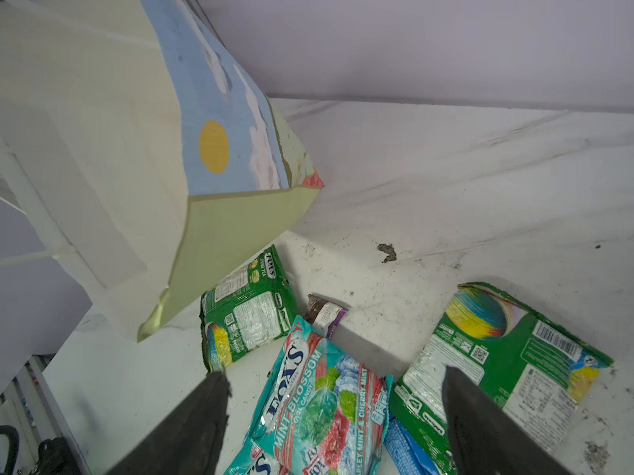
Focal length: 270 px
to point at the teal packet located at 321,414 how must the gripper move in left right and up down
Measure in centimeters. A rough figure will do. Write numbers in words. left by one centimetre, then down by nineteen centimetres
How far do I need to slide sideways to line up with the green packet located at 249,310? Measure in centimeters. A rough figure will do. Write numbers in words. left by eleven centimetres
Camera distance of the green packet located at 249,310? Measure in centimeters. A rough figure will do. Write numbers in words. thirty-seven centimetres
